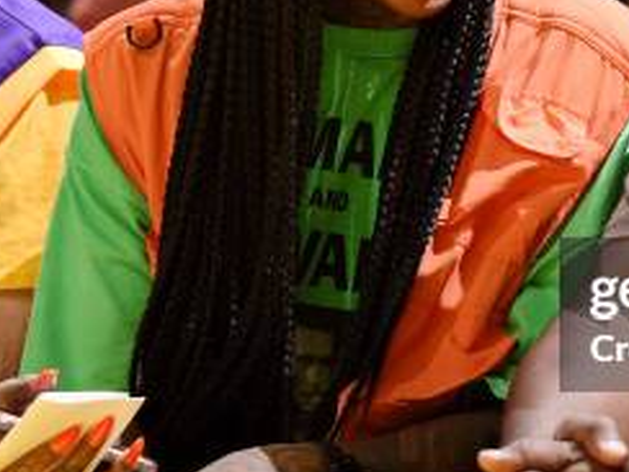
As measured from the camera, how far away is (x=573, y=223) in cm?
566

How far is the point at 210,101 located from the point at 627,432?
83 cm

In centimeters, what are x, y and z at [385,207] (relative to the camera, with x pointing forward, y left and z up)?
(571, -9, 4)

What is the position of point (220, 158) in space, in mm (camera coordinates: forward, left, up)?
(5756, 121, 100)

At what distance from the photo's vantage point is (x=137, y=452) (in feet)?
17.4

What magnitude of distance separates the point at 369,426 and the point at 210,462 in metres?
0.21

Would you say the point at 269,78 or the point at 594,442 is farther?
the point at 269,78

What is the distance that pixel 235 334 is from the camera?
569cm

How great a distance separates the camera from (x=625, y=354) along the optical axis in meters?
5.33

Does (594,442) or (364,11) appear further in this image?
(364,11)

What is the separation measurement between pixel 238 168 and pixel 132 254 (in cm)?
20

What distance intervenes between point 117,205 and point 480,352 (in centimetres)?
55

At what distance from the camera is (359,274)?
226 inches

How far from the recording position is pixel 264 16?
5803mm

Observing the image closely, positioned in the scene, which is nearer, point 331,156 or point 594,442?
point 594,442

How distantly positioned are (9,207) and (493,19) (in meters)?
0.75

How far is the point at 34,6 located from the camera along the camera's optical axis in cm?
651

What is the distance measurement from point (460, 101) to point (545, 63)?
128mm

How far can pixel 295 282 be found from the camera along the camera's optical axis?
5761 mm

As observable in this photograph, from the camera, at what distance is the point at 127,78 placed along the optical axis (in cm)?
588

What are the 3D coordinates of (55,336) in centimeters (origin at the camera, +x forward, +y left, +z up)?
(581, 34, -13)
